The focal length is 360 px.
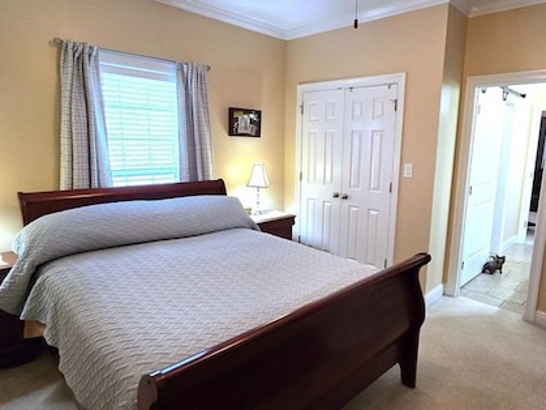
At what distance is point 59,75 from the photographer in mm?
2639

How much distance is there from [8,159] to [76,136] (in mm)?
411

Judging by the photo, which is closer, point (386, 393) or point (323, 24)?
point (386, 393)

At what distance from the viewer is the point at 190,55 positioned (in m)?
3.19

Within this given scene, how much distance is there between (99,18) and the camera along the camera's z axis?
8.98 ft

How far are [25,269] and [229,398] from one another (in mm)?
1526

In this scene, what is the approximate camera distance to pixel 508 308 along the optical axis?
116 inches

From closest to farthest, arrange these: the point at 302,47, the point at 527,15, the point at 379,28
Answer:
the point at 527,15 → the point at 379,28 → the point at 302,47

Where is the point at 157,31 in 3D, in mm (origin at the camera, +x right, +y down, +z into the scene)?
(-915, -1399, 2995)

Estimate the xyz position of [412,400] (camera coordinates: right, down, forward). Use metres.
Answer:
(0.79, 1.09, 1.95)

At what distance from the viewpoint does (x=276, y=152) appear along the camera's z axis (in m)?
3.98

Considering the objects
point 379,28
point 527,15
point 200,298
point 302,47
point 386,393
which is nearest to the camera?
point 200,298

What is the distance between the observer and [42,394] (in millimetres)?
2176

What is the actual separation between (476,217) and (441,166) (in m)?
0.95

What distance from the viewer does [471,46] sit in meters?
2.80

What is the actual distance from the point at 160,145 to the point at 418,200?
225cm

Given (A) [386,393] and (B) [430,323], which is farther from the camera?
(B) [430,323]

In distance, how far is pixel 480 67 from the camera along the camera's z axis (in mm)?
2765

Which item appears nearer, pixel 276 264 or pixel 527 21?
pixel 276 264

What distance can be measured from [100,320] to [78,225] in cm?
97

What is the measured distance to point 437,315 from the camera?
2.87 meters

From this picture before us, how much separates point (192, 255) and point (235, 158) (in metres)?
1.62

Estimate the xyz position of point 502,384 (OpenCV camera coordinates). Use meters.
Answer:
(1.39, 1.09, 2.03)
